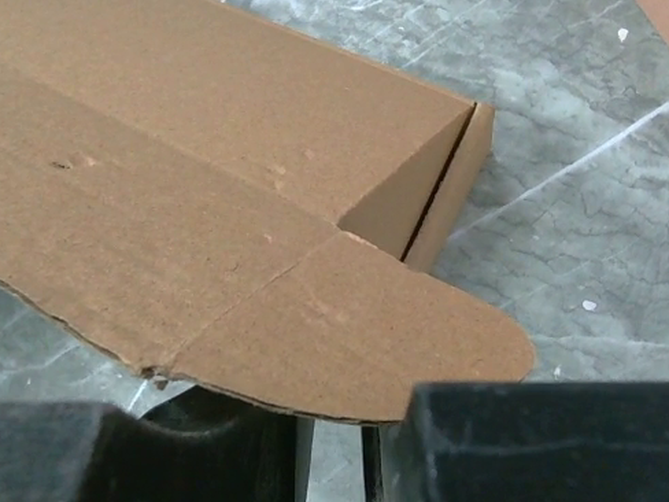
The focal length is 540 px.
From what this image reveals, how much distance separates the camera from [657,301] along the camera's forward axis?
0.635ft

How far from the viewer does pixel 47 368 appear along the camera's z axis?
261 mm

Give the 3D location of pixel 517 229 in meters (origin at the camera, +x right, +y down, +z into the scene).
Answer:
(0.072, -0.008, 0.209)

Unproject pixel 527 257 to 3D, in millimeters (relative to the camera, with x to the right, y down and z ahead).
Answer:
(75, 2, 207)

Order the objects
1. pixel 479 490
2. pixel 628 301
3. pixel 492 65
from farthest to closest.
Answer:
pixel 492 65
pixel 628 301
pixel 479 490

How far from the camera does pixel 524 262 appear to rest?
0.681ft

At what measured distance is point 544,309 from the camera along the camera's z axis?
0.668 feet

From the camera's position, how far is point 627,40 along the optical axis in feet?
0.67

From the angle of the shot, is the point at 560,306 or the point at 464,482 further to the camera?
the point at 560,306

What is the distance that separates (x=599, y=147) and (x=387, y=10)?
4.23 inches

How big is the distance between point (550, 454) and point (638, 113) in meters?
0.21

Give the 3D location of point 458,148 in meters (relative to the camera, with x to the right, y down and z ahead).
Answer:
(0.041, -0.034, 0.175)

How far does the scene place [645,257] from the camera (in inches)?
7.73

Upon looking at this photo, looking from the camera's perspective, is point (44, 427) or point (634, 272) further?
point (634, 272)

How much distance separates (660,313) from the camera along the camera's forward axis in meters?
0.19

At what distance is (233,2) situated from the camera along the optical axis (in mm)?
256

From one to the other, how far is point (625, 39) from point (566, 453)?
0.732 feet

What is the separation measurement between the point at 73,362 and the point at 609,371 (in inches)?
9.18

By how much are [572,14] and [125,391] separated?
0.25 m

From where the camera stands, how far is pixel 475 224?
8.43 inches

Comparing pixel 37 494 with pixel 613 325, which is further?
pixel 613 325

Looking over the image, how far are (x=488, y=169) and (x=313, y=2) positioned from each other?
4.38 inches

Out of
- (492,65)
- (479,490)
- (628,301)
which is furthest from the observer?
(492,65)
